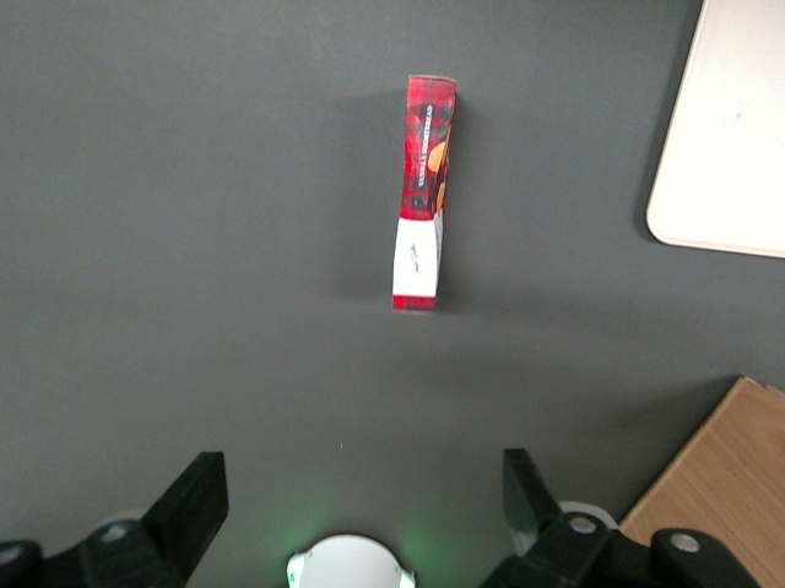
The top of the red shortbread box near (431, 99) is 96 mm above the work surface.
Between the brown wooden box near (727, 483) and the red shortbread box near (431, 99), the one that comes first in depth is the red shortbread box.
